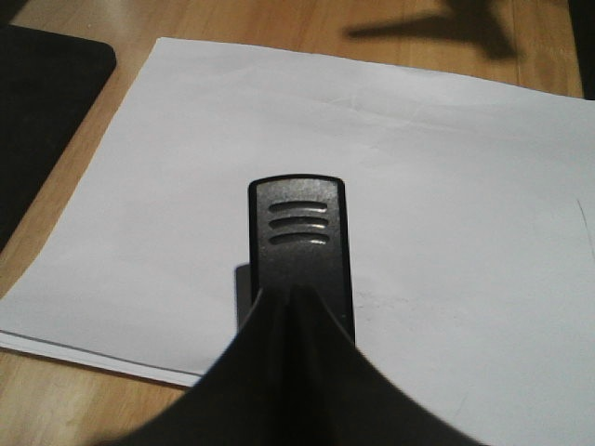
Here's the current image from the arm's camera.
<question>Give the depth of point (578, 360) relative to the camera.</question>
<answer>205 mm</answer>
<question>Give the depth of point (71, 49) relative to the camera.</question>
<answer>302 mm</answer>
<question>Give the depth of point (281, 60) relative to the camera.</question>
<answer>319 mm</answer>
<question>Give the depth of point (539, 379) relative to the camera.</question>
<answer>202 mm</answer>
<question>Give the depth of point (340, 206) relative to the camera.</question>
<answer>154 mm</answer>
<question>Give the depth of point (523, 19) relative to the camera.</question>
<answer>337 mm</answer>
